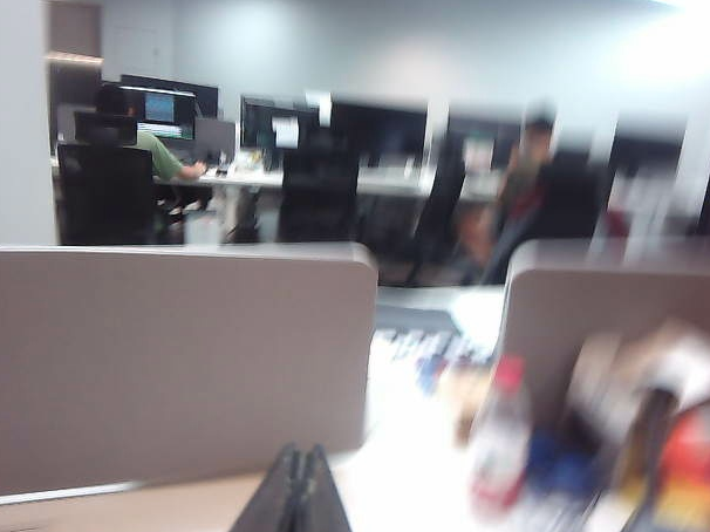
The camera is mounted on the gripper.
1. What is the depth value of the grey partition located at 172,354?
It's about 671 millimeters away.
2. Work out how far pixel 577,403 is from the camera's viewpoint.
It's 693 millimeters away.
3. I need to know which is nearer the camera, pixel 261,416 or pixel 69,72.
Pixel 261,416, it seems.
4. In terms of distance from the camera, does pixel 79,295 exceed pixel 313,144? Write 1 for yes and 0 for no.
0
